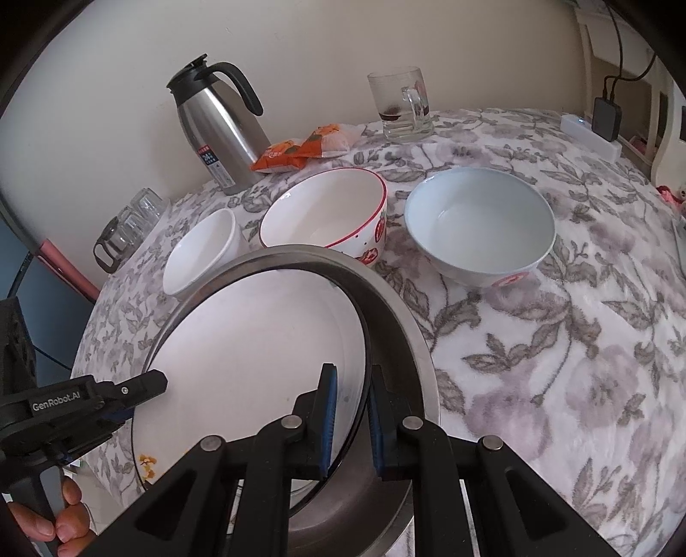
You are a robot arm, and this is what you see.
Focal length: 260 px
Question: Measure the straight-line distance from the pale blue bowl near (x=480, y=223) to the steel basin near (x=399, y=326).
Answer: 0.129 metres.

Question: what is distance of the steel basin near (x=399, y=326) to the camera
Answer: 0.129 metres.

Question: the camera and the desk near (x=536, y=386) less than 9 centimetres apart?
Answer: No.

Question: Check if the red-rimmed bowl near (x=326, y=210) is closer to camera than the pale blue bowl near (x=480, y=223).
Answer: No.

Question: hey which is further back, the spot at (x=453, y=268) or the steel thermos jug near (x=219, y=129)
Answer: The steel thermos jug near (x=219, y=129).

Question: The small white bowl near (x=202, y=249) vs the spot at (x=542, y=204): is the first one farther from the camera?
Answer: Yes.

